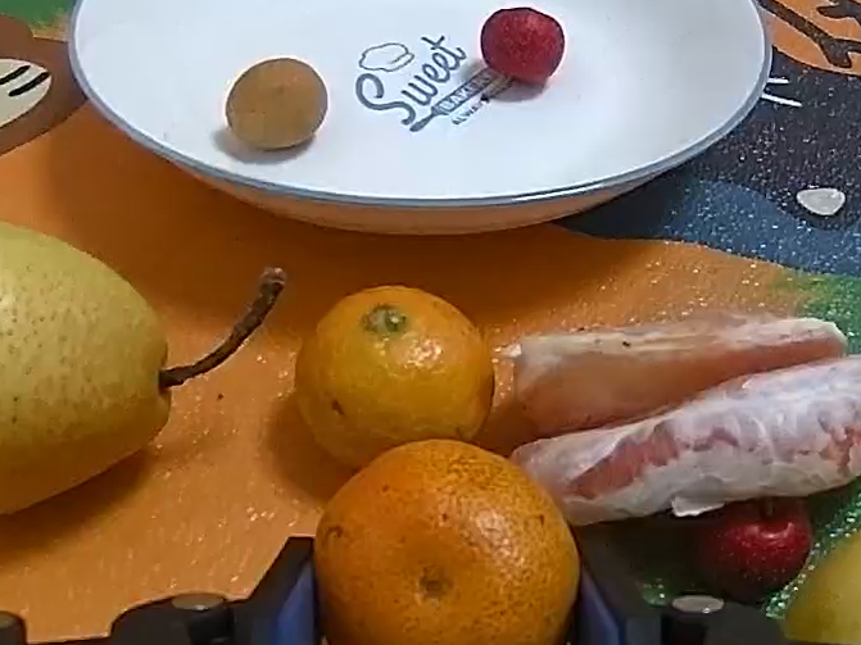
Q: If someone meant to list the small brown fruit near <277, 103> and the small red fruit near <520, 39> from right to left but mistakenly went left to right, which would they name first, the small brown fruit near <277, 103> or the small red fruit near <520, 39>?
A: the small brown fruit
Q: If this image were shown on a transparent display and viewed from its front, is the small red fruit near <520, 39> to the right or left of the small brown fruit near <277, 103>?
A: right
